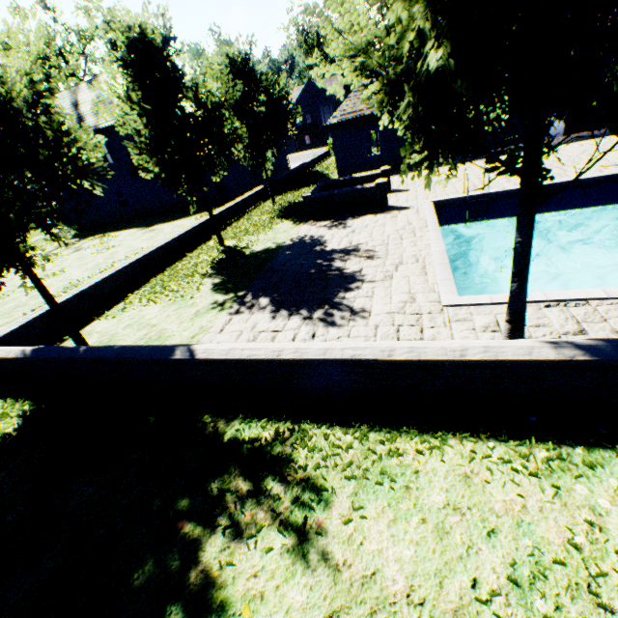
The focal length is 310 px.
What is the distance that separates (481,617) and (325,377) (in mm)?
2666

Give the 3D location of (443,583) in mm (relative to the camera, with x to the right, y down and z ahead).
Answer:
(1114, 2271, 2555)

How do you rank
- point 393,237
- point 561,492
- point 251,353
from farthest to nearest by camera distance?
1. point 393,237
2. point 251,353
3. point 561,492

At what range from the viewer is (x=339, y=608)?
2.56 m

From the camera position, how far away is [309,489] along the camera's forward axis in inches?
136

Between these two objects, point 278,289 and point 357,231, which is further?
point 357,231

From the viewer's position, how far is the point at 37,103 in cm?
555

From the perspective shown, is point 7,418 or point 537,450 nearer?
point 537,450

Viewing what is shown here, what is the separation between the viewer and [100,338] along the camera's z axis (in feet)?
26.2

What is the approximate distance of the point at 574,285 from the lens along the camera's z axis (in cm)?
938

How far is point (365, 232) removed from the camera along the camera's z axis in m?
10.7

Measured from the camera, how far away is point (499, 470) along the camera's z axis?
3.18 m

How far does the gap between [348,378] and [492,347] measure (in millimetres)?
1803

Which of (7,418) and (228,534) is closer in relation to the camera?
(228,534)

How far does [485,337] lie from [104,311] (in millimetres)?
10166

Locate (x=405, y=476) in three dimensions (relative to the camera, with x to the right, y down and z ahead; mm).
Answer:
(1045, 1821, 3359)

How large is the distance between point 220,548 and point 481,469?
111 inches

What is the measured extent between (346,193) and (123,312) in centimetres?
937

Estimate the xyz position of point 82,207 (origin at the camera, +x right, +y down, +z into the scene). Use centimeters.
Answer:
(-2123, -955, 2897)

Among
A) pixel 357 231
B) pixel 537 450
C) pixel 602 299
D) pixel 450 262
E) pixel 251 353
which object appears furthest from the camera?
pixel 450 262

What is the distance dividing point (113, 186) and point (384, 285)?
29113mm

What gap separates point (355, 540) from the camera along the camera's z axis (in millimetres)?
2951

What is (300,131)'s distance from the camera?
6138cm
